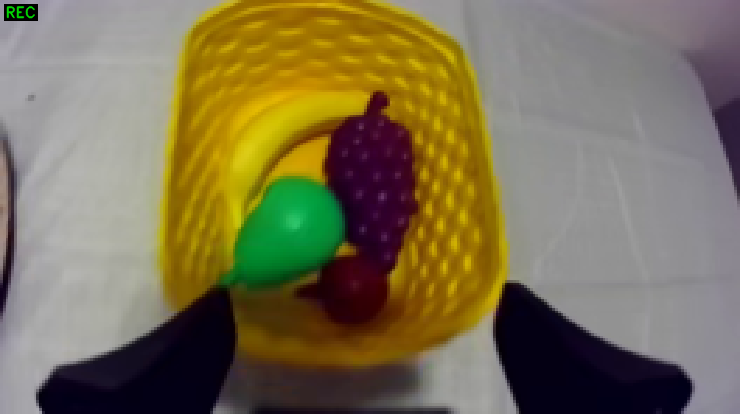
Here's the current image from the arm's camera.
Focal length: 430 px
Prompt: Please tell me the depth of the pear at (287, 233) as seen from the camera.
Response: Depth: 235 mm.

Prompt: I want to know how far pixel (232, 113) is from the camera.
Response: 281 mm, roughly.

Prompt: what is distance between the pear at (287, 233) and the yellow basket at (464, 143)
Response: Just about 124 mm.

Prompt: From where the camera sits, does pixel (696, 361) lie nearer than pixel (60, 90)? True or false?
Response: False.

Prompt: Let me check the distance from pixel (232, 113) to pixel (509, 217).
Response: That's roughly 237 mm.

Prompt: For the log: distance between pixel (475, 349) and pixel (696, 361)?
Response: It comes to 310 mm.

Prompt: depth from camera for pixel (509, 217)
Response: Somewhere near 356 mm.

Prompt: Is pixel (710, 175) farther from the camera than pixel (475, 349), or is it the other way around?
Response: My answer is pixel (710, 175).

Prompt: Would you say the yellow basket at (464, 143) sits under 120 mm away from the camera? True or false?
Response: False.

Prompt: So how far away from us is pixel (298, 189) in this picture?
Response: Its depth is about 252 mm.

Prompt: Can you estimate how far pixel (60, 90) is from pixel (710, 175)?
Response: My estimate is 781 mm.

